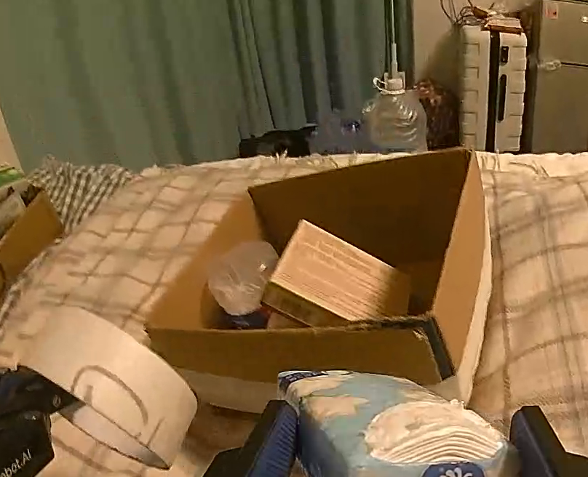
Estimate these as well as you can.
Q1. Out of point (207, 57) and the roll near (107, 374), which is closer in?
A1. The roll near (107, 374)

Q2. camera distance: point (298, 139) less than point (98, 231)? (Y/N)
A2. N

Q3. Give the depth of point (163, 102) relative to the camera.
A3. 1.641 meters

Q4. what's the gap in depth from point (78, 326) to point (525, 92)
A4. 1.631 meters

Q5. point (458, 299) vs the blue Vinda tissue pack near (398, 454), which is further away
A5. Point (458, 299)

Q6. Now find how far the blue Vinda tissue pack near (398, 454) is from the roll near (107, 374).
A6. 0.105 meters

